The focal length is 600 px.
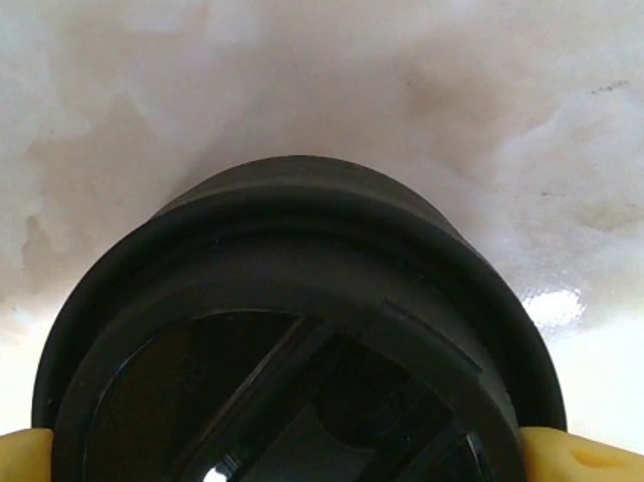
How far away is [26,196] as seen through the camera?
0.138m

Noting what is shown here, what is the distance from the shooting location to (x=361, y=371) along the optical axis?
0.085 metres

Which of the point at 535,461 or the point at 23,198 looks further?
the point at 23,198

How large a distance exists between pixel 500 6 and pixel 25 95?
10.6 centimetres

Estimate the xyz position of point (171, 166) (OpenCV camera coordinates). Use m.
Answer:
(-0.035, -0.017, 0.135)

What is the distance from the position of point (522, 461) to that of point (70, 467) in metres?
0.066

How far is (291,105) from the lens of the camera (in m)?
0.131

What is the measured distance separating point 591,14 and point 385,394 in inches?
3.56

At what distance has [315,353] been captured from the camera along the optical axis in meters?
0.084

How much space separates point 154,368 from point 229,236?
0.075ft

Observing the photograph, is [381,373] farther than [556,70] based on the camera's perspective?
No

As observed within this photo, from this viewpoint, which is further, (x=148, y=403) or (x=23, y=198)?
(x=23, y=198)

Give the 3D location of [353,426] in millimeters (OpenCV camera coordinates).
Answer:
(5, 27, 87)

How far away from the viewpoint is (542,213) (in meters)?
0.134

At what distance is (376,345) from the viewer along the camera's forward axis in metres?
0.080

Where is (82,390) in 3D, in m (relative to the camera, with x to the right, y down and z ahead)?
(-0.034, 0.021, 0.084)

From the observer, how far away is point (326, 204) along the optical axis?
93mm

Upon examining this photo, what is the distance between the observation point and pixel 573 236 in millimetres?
135

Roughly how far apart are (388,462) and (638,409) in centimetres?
8.4

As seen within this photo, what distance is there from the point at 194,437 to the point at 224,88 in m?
0.076

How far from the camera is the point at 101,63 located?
0.130m
